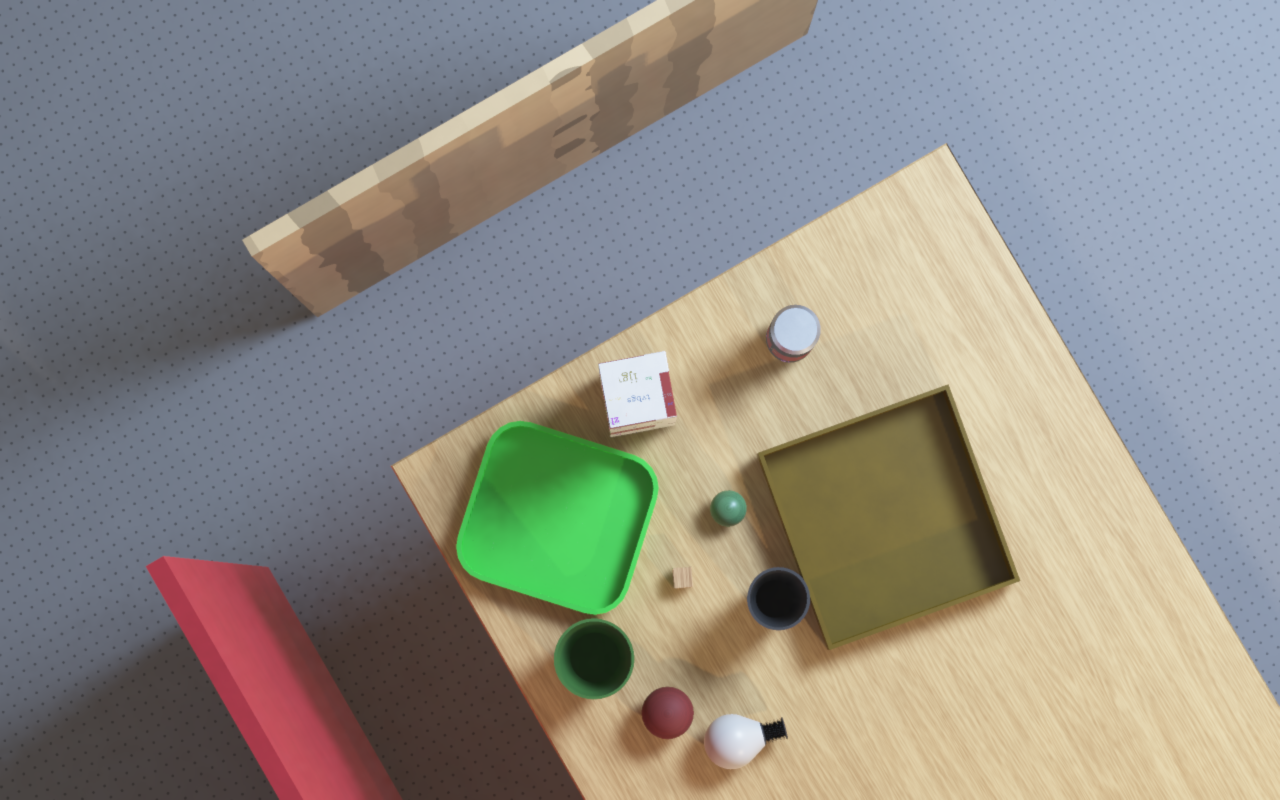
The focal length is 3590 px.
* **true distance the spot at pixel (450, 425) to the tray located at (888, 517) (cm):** 84
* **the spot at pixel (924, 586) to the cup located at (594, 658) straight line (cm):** 37
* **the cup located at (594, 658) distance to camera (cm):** 390
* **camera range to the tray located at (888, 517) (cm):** 391
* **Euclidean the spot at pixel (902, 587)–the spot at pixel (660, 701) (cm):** 29
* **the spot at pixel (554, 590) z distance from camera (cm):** 391
